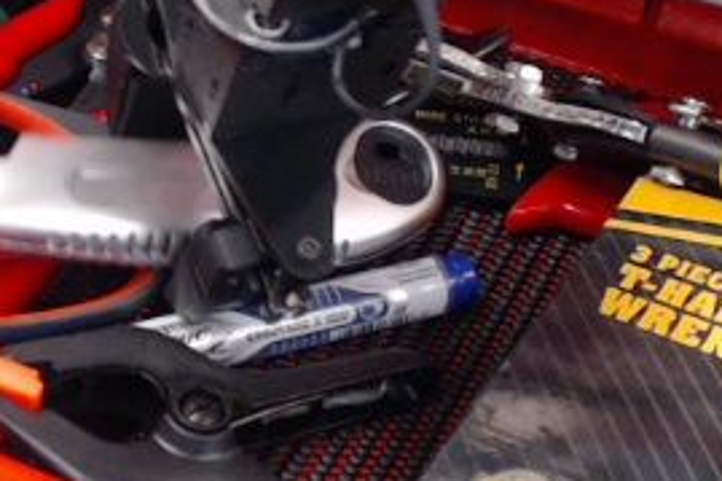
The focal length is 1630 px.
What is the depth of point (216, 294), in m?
0.371
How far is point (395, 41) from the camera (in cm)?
34.5
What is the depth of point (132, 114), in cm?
42.1
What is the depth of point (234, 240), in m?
0.372
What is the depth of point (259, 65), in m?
0.332
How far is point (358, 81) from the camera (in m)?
0.355
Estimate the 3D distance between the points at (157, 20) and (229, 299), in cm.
7.3
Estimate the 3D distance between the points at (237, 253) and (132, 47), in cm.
6.1
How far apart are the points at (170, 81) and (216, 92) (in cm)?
4.9
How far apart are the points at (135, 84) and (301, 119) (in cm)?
6.2
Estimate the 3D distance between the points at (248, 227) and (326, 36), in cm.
6.4
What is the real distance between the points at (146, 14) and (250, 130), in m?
0.051
